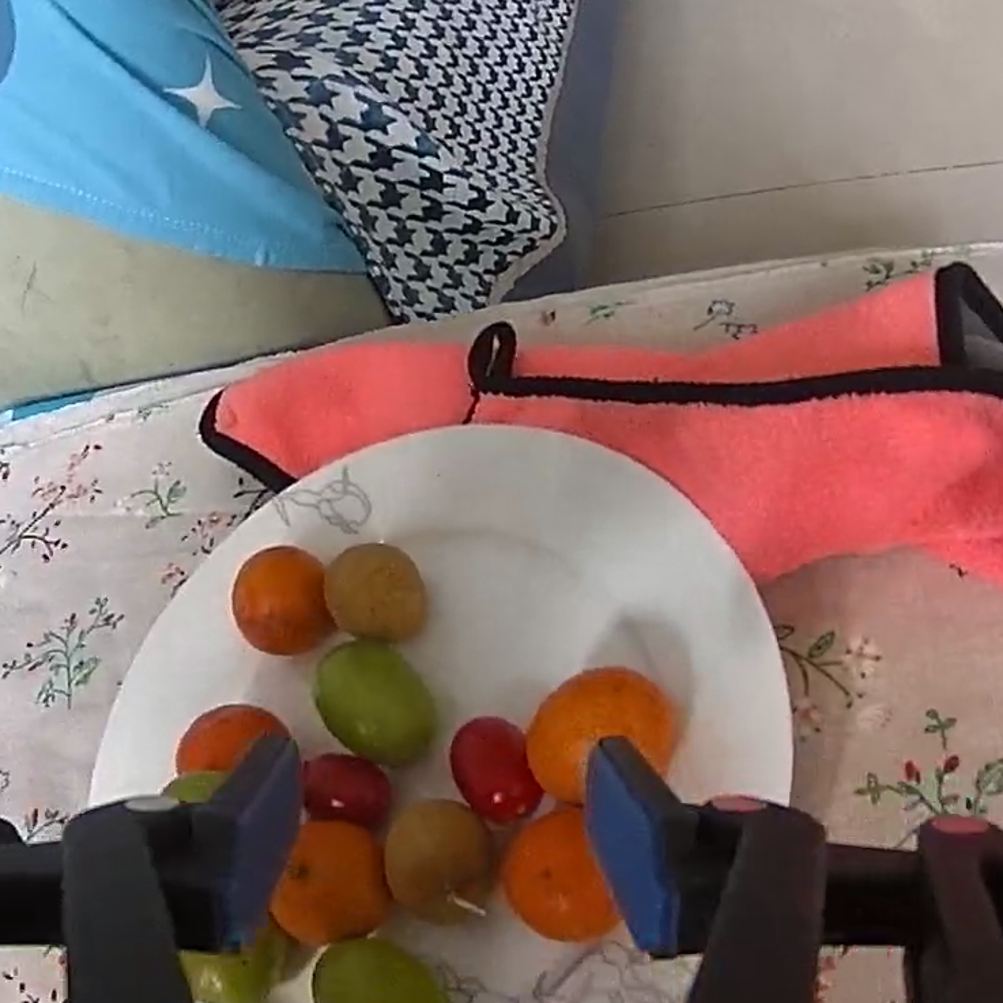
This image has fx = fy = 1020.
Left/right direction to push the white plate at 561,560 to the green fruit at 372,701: left.
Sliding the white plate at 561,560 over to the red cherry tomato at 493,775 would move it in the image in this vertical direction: down.
